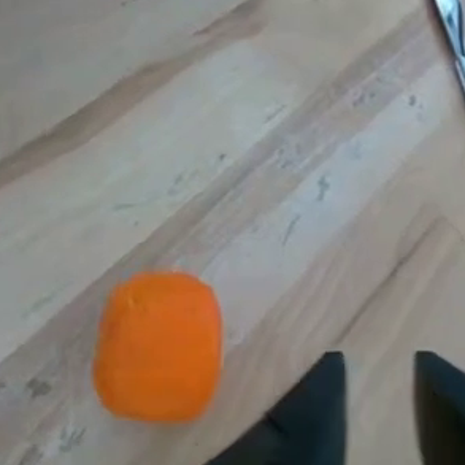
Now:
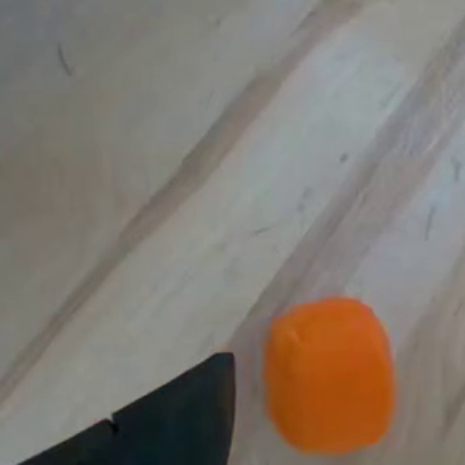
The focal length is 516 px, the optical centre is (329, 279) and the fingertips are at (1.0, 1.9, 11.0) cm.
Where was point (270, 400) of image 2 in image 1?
[96, 366]
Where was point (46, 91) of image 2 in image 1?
out of view
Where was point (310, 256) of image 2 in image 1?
[170, 239]
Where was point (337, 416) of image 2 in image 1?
[156, 381]
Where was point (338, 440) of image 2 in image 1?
[153, 404]
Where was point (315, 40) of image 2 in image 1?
[214, 46]
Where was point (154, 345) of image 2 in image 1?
out of view
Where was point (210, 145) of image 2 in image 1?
[92, 113]
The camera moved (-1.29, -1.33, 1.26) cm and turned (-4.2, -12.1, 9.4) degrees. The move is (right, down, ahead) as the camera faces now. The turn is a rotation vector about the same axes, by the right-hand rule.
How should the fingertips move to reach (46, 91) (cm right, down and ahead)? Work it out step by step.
Match in image 1: out of view, so can't triangulate
Estimated depth ≈ 16.9 cm
Right of the camera ≈ -9.4 cm
Down from the camera ≈ -6.3 cm
From the fingertips = (right, down, depth) - fingertips = (-9.4, -6.3, 16.9) - (1.0, 1.9, 11.0) = (-10.4, -8.2, 5.9) cm
Would the fingertips close on that exact spot? no
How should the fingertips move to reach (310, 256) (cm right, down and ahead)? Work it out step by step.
Match in image 1: (170, 239)
Lens distortion: small
Without the rotation = (170, 239) rotated by (4.2, 12.1, -9.4) degrees = (275, 220)
Disparity in y = 220 - 256 = -36 px
Pixels from centre = 220 - 279 = -59 px
Depth = (focal length * move down - pixels from centre * move ahead) / disparity = (516 * (-1.33) - (-59) * 1.26) / (-36) = (-686.28 - (-74.34)) / (-36) = -611.94 / (-36) = 17.0 cm
Right of the camera = (x - centre x) * depth / focal length = (310 - 329) * 17.0 / 516 = -0.6 cm
Down from the camera = (y - centre y) * depth / focal length = (256 - 279) * 17.0 / 516 = -0.8 cm
From the fingertips = (right, down, depth) - fingertips = (-0.6, -0.8, 17.0) - (1.0, 1.9, 11.0) = (-1.6, -2.7, 6.0) cm
Would the fingertips close on that exact spot? no
